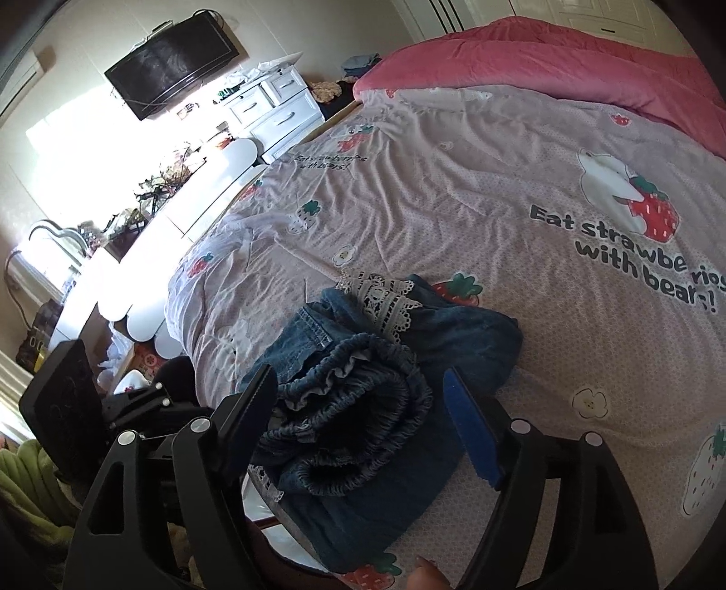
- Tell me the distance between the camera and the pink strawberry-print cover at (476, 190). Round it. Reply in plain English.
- Its depth is about 12 inches.
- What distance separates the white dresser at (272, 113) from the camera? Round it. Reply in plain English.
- Around 52 inches.
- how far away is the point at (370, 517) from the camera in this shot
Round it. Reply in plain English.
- Close to 6 inches.
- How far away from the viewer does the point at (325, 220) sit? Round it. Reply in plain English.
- Roughly 16 inches from the viewpoint.
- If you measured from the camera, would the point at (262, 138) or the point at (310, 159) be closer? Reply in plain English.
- It looks like the point at (310, 159) is nearer.
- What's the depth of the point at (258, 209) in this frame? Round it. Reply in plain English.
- Somewhere near 22 inches.
